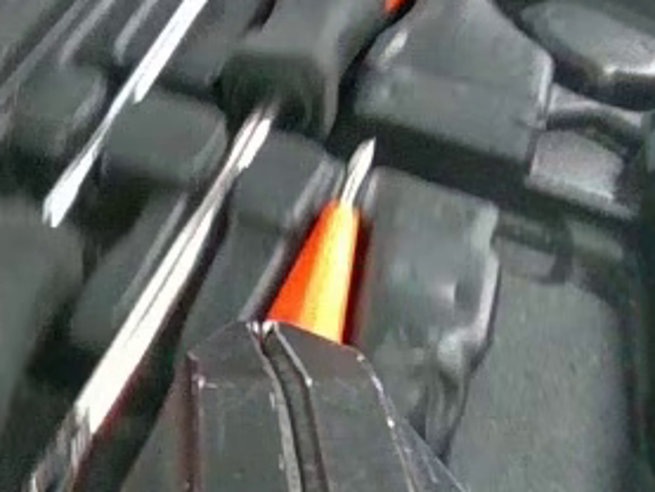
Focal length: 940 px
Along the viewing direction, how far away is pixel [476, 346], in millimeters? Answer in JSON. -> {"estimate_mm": 143}
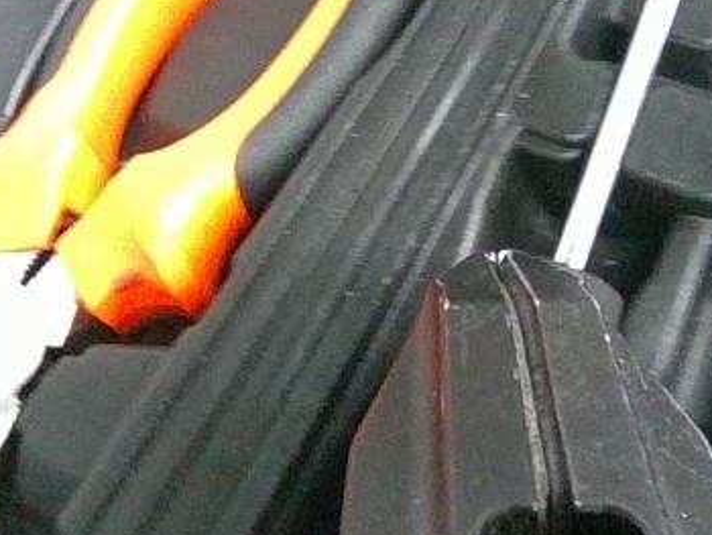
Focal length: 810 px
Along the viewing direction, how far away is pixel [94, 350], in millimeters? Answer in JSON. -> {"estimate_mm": 95}
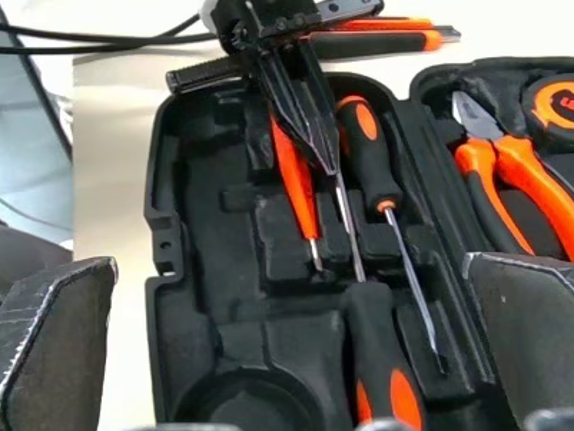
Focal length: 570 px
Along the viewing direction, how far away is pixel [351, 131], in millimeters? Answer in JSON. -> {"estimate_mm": 309}
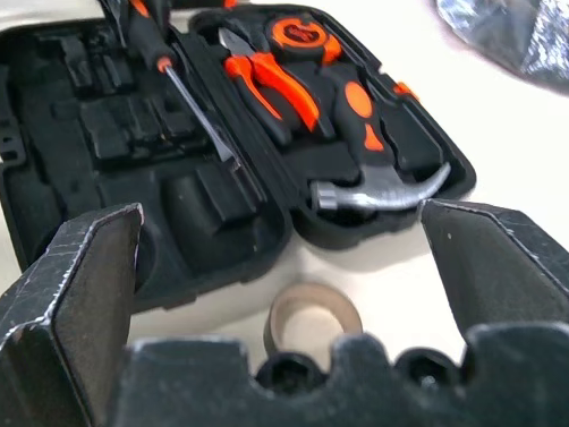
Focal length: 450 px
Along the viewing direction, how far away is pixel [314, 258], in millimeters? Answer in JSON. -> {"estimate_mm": 253}
